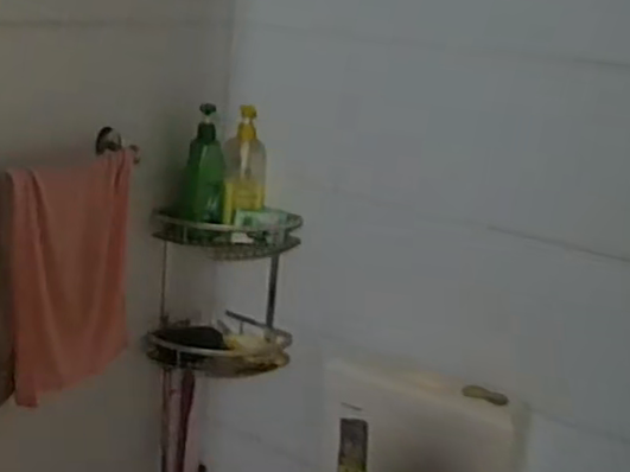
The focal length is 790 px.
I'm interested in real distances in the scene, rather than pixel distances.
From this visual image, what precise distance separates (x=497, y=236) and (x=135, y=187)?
688 millimetres

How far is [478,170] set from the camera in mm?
1243

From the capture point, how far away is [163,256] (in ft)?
5.06

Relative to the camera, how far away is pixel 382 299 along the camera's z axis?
153.5 centimetres

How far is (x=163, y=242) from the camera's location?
153.1 cm

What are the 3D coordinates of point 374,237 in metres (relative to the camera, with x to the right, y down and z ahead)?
(0.110, 0.002, 1.526)

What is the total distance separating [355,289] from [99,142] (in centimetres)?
59.8

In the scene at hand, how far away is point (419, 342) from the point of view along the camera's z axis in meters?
1.46

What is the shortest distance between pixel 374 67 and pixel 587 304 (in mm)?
684

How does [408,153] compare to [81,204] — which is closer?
[81,204]

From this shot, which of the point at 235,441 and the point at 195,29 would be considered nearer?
the point at 195,29

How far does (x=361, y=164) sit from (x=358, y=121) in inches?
3.71

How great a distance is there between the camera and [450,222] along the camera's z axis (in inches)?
52.55

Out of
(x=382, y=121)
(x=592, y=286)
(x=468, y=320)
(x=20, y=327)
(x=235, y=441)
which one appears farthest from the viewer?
(x=235, y=441)

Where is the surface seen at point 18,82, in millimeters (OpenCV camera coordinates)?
(-442, -229, 1120)

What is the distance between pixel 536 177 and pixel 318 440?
672mm

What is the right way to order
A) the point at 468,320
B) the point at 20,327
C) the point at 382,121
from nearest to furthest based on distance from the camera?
the point at 20,327
the point at 468,320
the point at 382,121

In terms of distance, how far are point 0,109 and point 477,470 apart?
3.030 ft

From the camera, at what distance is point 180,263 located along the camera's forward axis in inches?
61.56

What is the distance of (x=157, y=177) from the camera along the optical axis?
1.51 m

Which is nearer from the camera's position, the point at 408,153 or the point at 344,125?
the point at 408,153

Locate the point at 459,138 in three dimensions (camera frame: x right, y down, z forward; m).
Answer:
(0.230, -0.159, 1.295)

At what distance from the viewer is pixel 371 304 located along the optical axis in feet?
5.15
